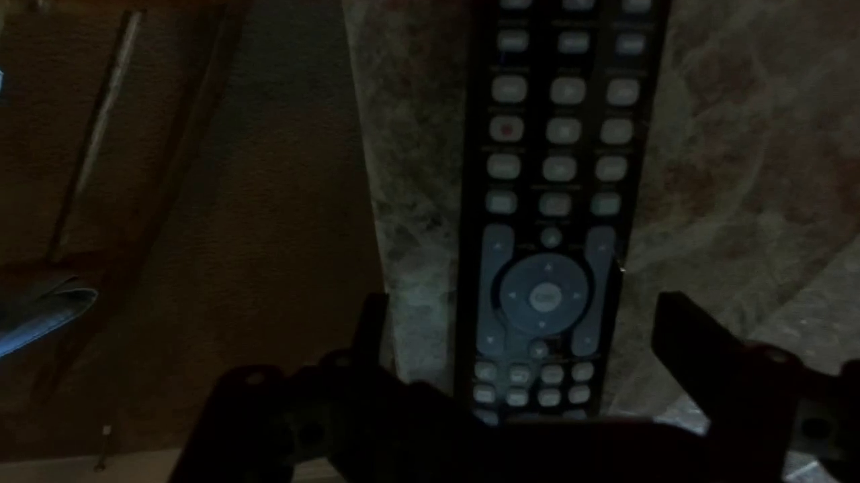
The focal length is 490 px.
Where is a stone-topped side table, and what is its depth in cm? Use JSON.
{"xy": [740, 155], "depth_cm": 15.6}
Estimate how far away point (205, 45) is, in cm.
61.3
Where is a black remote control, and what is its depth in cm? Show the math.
Pixel: (545, 221)
Edge pixels: (461, 201), (633, 216)
Size in pixels = √((633 - 461)² + (216 - 201)²) = 173 px
Physical size ≈ 4.8 cm
Distance = focal length × physical size / size in pixels = 490 × 4.8 / 173 = 13.6 cm
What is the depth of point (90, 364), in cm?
82.2
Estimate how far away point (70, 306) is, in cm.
49.7
